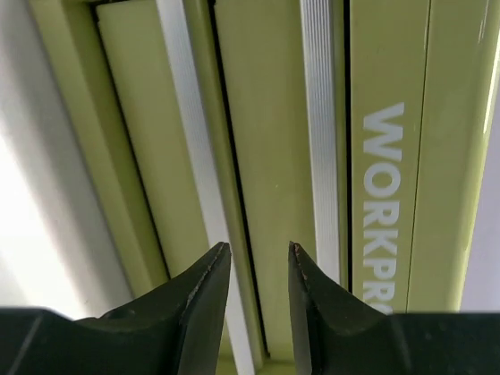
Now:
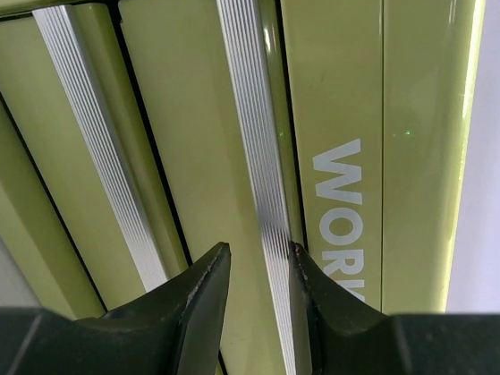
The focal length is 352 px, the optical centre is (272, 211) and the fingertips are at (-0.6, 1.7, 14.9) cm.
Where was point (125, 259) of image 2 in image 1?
[193, 214]
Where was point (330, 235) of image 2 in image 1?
[372, 187]
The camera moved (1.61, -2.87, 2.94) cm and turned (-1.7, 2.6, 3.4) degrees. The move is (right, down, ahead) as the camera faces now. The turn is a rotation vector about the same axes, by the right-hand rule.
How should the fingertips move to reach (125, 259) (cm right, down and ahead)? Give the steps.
In image 1: (193, 214)
Lens distortion: small
Corrected for the turn = (193, 214) rotated by (1.7, -2.6, -3.4) degrees = (176, 209)
Disparity in x = 176 − 125 = 51 px
Pixels from centre = 176 − 272 = -96 px
Depth = (focal length × move right − pixels from centre × move ahead) / disparity = (352 × 1.61 − (-96) × 2.94) / 51 = (566.72 − (-282.24)) / 51 = 848.96 / 51 = 16.6 cm
Right of the camera = (x − centre x) × depth / focal length = (125 − 272) × 16.6 / 352 = -6.9 cm
Down from the camera = (y − centre y) × depth / focal length = (259 − 211) × 16.6 / 352 = 2.3 cm
Offset = (right, down, depth) − fingertips = (-6.9, 2.3, 16.6) − (-0.6, 1.7, 14.9) = (-6.3, 0.6, 1.7) cm
If I closed now, would that point be between the fingertips? no
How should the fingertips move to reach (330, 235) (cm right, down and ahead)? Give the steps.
In image 1: (372, 187)
Lens distortion: small
Corrected for the turn = (372, 187) rotated by (1.7, -2.6, -3.4) degrees = (353, 171)
Disparity in y = 171 − 235 = -64 px
Pixels from centre = 171 − 211 = -40 px
Depth = (focal length × move down − pixels from centre × move ahead) / disparity = (352 × (-2.87) − (-40) × 2.94) / (-64) = (-1010.24 − (-117.6)) / (-64) = -892.64 / (-64) = 13.9 cm
Right of the camera = (x − centre x) × depth / focal length = (330 − 272) × 13.9 / 352 = 2.3 cm
Down from the camera = (y − centre y) × depth / focal length = (235 − 211) × 13.9 / 352 = 0.9 cm
Offset = (right, down, depth) − fingertips = (2.3, 0.9, 13.9) − (-0.6, 1.7, 14.9) = (2.9, -0.8, -1.0) cm
If I closed now, would that point be between the fingertips? maybe
